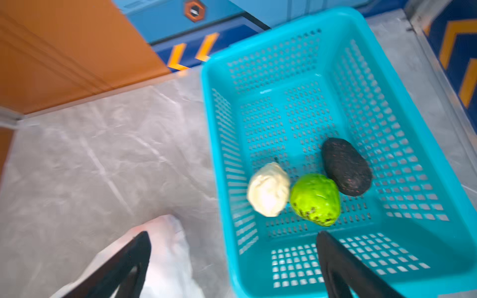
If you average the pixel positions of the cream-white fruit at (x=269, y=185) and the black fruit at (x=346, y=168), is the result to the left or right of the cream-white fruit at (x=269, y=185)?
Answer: right
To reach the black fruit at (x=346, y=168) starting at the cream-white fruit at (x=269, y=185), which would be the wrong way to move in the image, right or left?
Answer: left
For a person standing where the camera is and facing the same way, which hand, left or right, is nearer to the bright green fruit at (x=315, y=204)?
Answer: right
